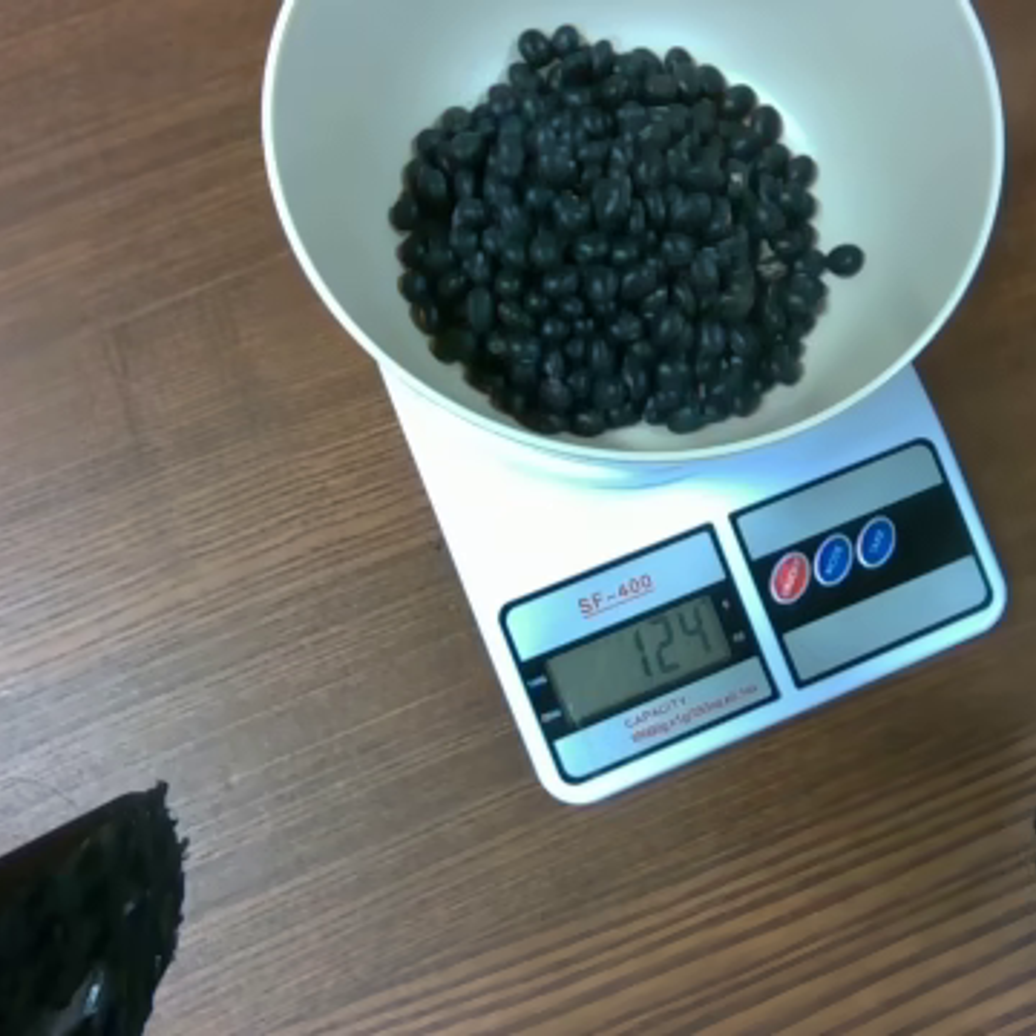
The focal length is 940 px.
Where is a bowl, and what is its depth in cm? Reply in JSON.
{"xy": [873, 70], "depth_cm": 25.0}
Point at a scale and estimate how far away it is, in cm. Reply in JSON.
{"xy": [706, 600], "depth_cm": 27.4}
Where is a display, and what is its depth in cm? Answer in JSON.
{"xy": [669, 648], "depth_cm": 27.2}
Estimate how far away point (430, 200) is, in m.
0.26
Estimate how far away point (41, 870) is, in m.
0.07
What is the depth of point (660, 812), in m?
0.28
